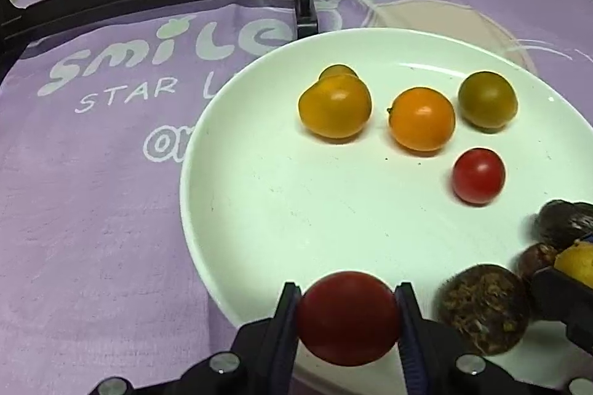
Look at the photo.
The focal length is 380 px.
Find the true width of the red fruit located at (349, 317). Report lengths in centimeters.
Approx. 2.9 centimeters.
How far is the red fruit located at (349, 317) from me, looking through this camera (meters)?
Approx. 0.099 meters.
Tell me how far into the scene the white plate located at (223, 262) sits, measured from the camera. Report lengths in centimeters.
Approx. 15.3 centimeters.
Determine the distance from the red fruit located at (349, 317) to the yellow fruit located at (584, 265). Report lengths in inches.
Approx. 3.4 inches.
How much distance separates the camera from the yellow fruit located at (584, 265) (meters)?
Approx. 0.115 meters.
